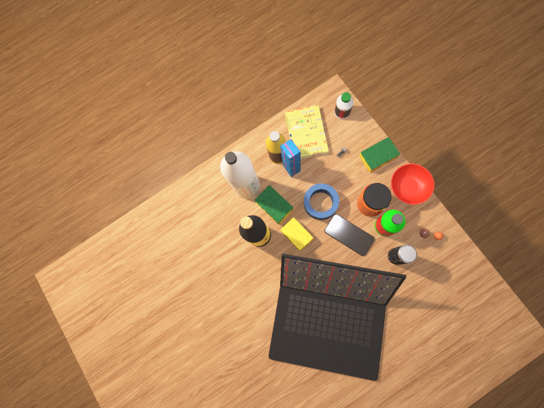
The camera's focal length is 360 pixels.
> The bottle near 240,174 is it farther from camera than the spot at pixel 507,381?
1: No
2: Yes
1: No
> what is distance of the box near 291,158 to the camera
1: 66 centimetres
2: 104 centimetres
2: 104 centimetres
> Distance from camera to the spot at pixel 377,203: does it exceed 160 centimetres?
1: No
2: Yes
1: No
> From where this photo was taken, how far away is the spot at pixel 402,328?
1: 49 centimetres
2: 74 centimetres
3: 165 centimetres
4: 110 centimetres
4: 110 centimetres
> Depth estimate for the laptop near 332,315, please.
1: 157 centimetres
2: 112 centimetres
2: 112 centimetres
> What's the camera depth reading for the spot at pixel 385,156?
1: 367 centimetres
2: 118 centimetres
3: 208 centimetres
2: 118 centimetres
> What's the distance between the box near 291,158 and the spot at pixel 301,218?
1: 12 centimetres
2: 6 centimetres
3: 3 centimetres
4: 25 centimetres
4: 25 centimetres
